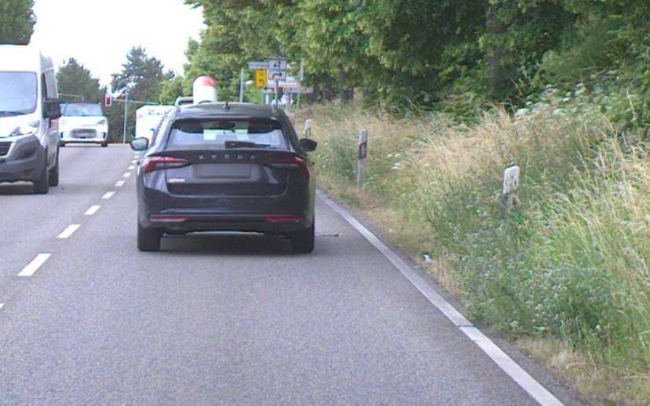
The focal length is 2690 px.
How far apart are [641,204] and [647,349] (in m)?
2.75

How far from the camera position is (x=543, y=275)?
18514 mm

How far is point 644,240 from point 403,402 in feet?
14.5

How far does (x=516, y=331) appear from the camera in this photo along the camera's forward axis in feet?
58.5

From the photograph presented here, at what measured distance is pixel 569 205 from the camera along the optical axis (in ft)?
72.4

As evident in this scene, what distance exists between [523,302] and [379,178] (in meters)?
24.1

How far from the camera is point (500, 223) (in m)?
22.8

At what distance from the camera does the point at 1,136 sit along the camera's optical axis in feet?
142

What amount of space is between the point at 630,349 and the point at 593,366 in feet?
3.32

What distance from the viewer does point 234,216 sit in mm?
25086

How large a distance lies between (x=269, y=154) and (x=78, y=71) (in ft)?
79.0

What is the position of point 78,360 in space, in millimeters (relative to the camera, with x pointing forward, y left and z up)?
(15844, 1450, -923)

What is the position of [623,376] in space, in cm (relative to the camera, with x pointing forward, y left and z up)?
(1507, -167, -96)

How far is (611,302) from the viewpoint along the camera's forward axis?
17.1 meters

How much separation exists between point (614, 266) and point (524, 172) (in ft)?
30.6

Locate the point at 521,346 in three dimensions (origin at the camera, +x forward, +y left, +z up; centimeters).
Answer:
(1721, -125, -91)

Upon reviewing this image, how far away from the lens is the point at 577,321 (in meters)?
17.3

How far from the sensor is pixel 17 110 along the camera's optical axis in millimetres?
43878
